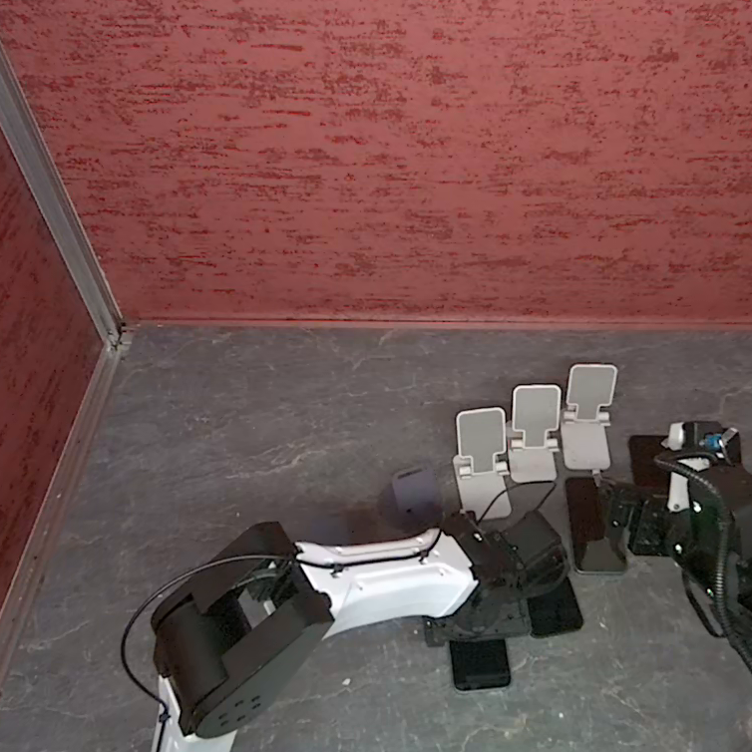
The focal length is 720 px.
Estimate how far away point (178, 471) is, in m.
1.050
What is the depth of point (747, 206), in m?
1.082
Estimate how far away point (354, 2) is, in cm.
84.6
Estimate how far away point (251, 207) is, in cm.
107.9
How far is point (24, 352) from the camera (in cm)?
101.1
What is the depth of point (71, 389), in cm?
114.7
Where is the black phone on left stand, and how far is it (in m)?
(579, 529), 0.980 m
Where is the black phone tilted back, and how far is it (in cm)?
(567, 613), 90.4 cm
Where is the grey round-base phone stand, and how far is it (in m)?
(414, 492), 0.955 m
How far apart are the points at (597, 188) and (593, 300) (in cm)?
23.2
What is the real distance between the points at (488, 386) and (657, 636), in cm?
44.8
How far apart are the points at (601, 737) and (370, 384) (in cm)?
60.2
